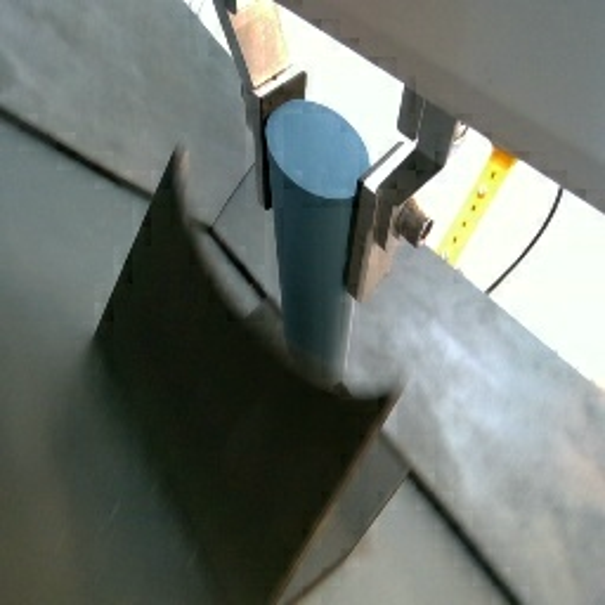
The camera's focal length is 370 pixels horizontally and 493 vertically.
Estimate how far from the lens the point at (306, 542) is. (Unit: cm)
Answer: 10.4 cm
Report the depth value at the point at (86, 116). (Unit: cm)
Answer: 33.3 cm
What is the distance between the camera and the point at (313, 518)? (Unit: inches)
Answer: 4.1 in
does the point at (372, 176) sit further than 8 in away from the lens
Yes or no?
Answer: no
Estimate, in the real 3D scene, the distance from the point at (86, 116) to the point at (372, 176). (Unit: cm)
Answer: 32.6 cm
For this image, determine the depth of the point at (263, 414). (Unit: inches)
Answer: 4.6 in
